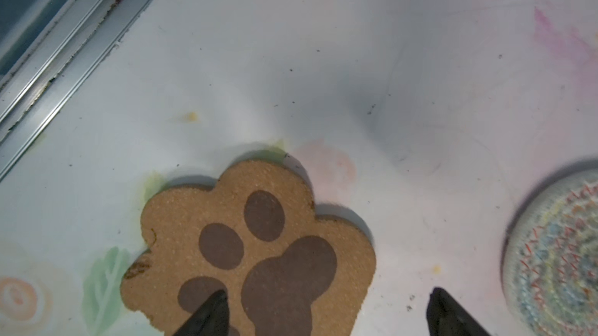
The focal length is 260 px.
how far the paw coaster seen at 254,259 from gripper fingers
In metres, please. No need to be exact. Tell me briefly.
0.06 metres, roughly.

